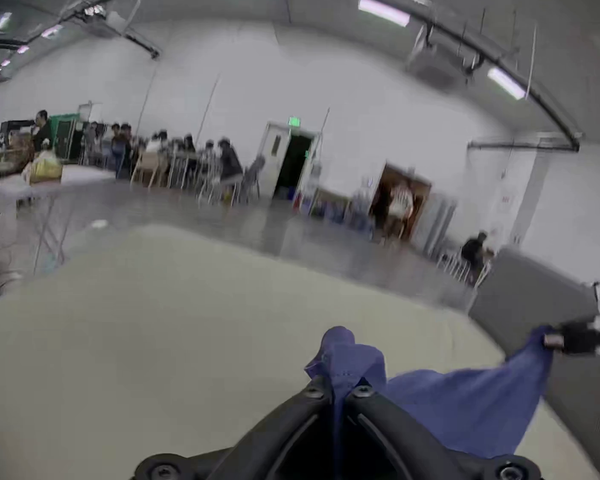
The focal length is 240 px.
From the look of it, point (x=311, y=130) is 21 ft from the camera.
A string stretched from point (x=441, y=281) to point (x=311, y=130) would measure 17 ft.
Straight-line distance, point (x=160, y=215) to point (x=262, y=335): 10 ft.
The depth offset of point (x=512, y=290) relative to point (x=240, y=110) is -18 ft.
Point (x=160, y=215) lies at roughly 10 ft from the camera.
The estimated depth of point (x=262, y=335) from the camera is 2 ft.
